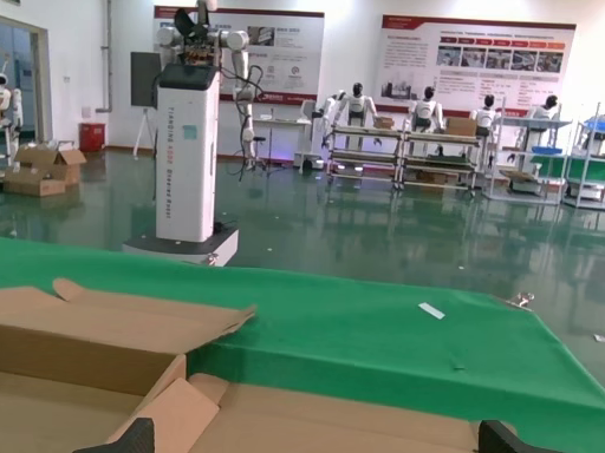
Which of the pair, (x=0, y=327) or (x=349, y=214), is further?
(x=349, y=214)

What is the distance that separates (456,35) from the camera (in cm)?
618.7

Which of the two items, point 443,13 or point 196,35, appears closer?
point 196,35

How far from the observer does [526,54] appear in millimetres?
6150

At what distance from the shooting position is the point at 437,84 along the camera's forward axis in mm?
6338

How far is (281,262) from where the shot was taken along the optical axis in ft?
10.621

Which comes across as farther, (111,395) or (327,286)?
(327,286)

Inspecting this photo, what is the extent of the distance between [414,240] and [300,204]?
1.334 meters

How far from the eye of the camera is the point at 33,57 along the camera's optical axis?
5782 mm

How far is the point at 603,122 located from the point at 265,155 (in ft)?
13.623

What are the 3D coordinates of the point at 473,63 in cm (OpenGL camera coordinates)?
(224.8, 215.9, -624.3)

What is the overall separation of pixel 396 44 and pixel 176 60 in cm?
448.9

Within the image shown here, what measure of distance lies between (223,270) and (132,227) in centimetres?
319.1

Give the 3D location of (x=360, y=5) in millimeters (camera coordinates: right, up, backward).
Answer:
(771, 2941, -6236)

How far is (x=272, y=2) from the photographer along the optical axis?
20.574 feet

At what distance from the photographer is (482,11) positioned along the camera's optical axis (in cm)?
610.9

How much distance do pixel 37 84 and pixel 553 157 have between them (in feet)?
21.629

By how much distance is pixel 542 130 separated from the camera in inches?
234.28

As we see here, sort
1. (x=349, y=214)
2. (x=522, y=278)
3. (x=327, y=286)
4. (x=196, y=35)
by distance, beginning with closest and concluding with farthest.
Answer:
(x=327, y=286), (x=196, y=35), (x=522, y=278), (x=349, y=214)

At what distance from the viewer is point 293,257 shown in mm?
3369

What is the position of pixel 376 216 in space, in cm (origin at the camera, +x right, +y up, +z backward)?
(73.2, 9.8, -467.7)

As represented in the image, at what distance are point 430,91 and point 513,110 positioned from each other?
1.125 meters

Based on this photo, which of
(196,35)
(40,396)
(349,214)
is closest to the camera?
(40,396)
